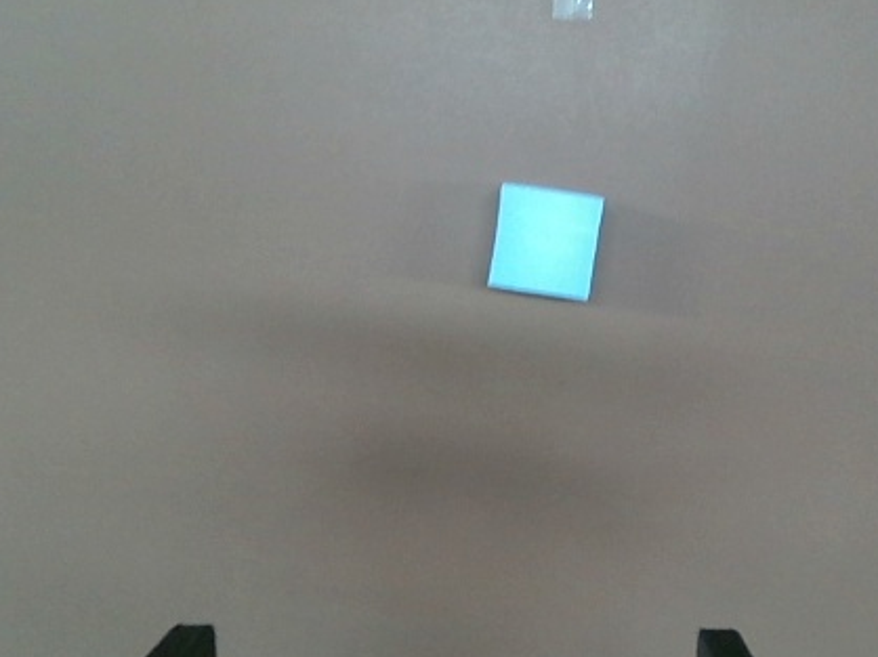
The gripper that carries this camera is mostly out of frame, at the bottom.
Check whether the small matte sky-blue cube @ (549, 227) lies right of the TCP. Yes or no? Yes.
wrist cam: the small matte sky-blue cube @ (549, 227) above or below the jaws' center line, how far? 3.9 inches up.
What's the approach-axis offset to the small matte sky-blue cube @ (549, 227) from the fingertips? 13.2 inches.
